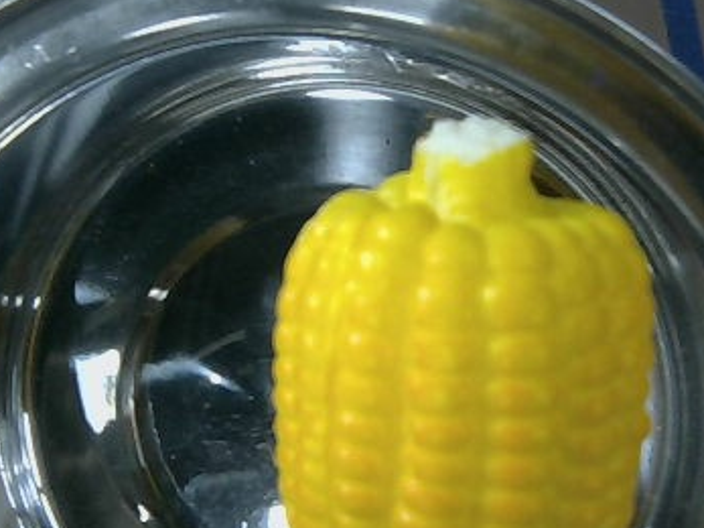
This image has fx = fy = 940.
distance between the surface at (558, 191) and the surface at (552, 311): 126mm
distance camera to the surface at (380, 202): 116mm
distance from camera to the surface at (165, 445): 303mm
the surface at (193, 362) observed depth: 298mm
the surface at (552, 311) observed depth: 105mm
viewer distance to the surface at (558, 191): 226mm
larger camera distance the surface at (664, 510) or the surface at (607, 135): the surface at (664, 510)
